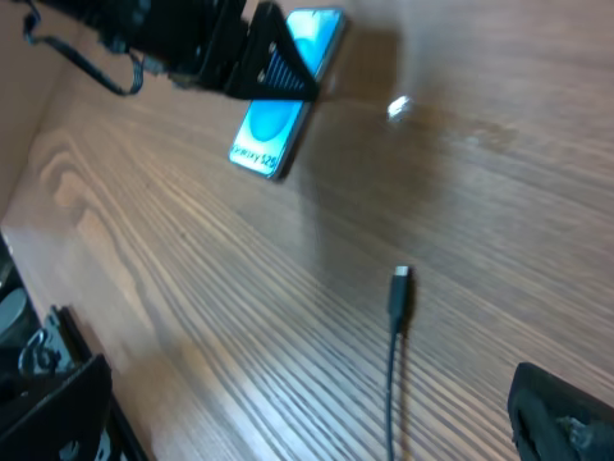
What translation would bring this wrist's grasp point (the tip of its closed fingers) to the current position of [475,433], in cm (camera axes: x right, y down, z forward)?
(8.5, 6.8, 11.4)

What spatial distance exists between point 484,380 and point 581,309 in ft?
0.192

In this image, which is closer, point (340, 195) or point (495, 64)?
point (495, 64)

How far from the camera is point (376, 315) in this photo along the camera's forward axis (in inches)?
10.14

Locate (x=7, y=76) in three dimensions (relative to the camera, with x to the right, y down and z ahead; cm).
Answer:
(-52.4, -27.0, 72.2)

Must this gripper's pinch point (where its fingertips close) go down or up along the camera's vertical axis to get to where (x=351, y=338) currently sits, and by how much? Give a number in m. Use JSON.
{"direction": "down", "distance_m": 0.034}

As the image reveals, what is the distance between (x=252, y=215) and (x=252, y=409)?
0.150m

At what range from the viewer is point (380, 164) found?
279mm

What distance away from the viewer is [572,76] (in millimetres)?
215

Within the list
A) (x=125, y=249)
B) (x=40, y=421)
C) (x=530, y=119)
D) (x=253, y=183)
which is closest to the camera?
(x=40, y=421)

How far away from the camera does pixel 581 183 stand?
20.2 centimetres

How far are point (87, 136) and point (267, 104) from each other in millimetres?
398

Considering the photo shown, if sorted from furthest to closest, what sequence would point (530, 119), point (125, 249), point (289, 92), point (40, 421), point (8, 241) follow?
point (8, 241), point (125, 249), point (289, 92), point (530, 119), point (40, 421)

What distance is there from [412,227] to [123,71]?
511 millimetres

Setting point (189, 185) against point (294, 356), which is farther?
point (189, 185)

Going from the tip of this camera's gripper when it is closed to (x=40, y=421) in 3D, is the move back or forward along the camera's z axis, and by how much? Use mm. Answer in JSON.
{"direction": "back", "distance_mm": 23}

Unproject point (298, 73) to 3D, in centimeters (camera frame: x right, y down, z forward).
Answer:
(-0.6, -11.5, 30.4)

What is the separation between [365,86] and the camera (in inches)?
11.90

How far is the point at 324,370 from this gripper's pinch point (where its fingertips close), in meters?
0.187

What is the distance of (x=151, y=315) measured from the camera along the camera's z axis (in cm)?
41.2

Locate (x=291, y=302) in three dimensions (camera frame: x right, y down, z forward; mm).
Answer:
(-12, 53, 303)

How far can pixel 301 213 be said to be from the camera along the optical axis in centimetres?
31.5

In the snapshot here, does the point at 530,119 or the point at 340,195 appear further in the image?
the point at 340,195

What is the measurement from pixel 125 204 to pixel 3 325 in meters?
1.117

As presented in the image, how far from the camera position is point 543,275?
20.4 cm

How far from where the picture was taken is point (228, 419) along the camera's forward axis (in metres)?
0.317

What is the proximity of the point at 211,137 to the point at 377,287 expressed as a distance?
240 millimetres
